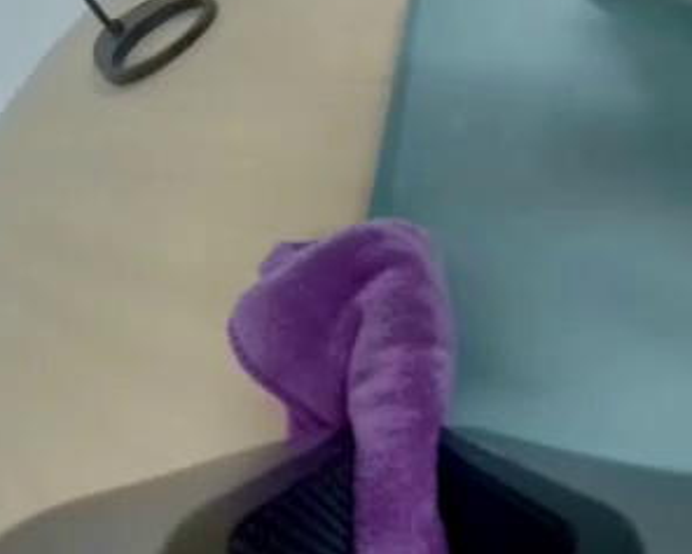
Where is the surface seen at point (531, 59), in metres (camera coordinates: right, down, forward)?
(0.106, -0.125, 0.165)

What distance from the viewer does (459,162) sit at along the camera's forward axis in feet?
0.507

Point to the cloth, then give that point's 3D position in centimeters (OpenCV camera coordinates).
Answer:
[361,365], at (0.5, 2.8, 10.9)

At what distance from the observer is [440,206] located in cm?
15.0

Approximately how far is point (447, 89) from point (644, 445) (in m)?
0.189

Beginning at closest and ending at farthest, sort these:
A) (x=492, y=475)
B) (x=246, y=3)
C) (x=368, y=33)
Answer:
(x=492, y=475) < (x=368, y=33) < (x=246, y=3)

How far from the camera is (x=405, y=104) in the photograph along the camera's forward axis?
17.5 cm

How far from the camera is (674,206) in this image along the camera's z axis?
11.8cm

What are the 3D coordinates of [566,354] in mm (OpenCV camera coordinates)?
(82, 30, 116)

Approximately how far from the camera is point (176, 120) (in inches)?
8.98

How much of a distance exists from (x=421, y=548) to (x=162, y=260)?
17.8cm

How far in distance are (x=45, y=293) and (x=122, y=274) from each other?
3.24 inches

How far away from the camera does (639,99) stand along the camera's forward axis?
0.139 metres

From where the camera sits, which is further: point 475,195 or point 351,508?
point 475,195

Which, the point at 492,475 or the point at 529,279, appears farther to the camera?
the point at 529,279

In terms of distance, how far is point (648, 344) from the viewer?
0.107 m

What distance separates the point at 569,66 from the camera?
157 mm

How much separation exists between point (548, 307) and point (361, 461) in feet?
0.292
